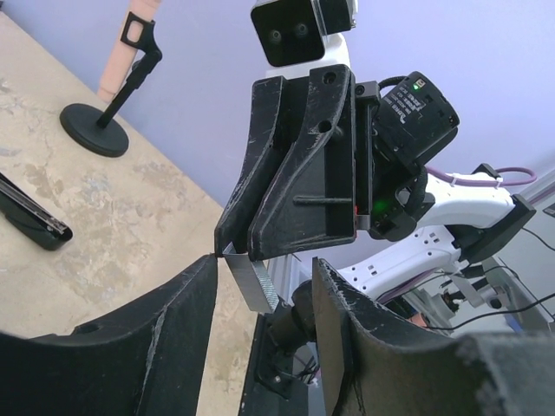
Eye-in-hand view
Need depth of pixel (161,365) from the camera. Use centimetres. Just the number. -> 7.4
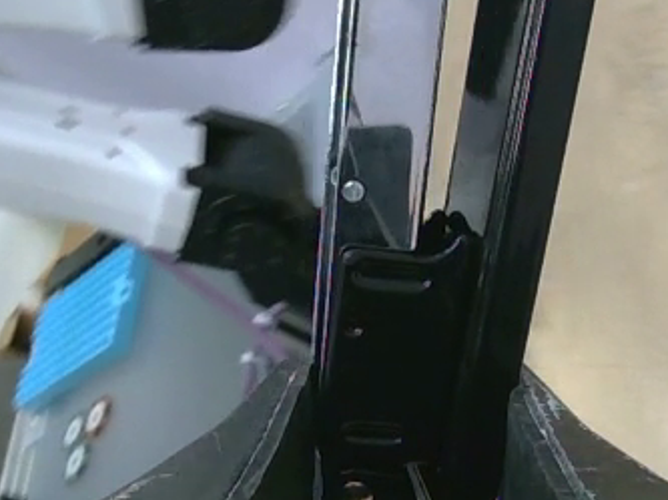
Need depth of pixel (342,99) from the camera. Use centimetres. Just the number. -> 11.7
